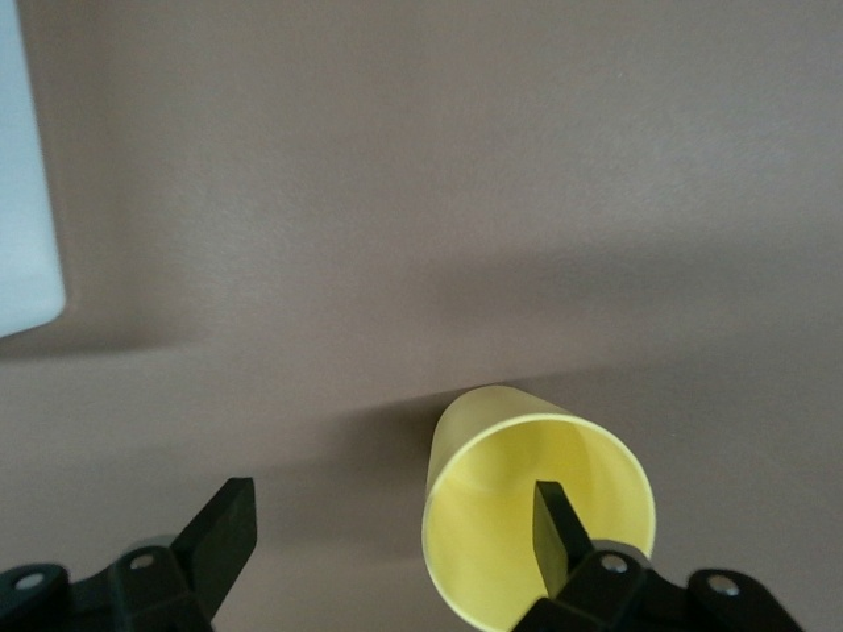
The left/right displacement of the yellow cup relative to the tool tip is 4.2 cm right.
The yellow cup lies ahead of the gripper tips, along the gripper axis, by 7.5 cm.
